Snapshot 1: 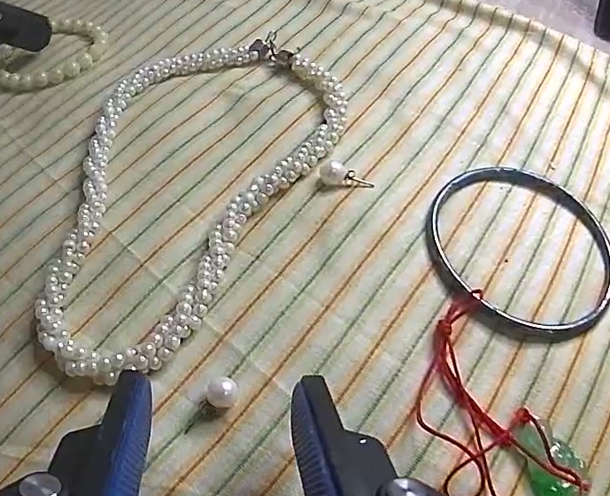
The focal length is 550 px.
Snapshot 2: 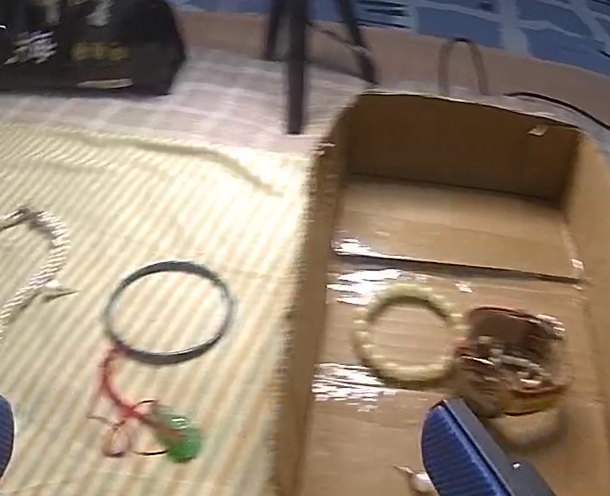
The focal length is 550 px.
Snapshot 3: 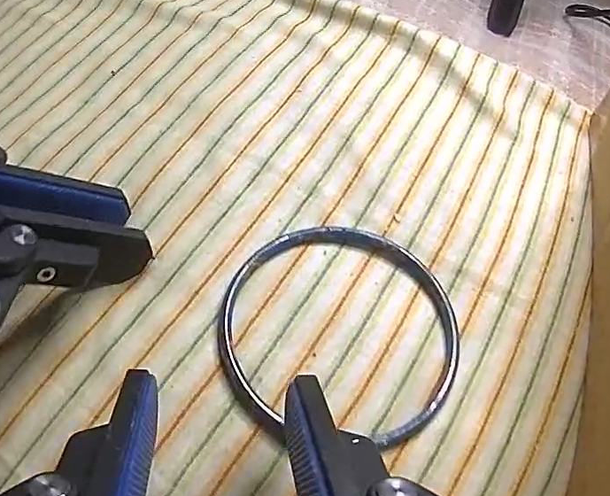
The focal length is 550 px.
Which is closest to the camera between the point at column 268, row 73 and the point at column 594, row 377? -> point at column 594, row 377
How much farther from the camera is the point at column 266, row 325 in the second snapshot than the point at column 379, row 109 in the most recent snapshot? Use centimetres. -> 8.2
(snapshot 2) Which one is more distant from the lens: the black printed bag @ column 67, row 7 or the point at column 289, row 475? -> black printed bag @ column 67, row 7
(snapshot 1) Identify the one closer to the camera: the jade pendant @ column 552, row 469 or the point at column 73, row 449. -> point at column 73, row 449
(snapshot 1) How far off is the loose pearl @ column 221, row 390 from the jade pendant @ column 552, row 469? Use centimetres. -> 9.4
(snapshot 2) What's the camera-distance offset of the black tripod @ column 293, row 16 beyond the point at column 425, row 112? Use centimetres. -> 5.9
